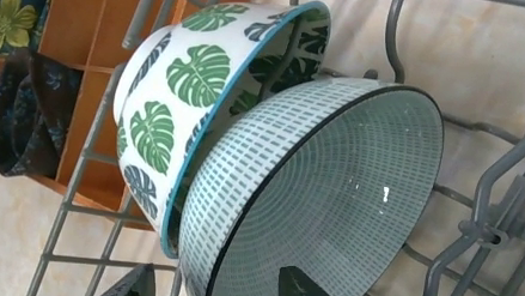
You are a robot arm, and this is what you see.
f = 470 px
Does the leaf-patterned bowl near (194, 79) lie closer than 1 inch to the tips of the claw? Answer yes or no.
no
How far must I push the gripper forward so the fingertips line up with the pale teal grid bowl near (316, 185)? A rough figure will do. Tell me briefly.
2 inches in the pointing direction.
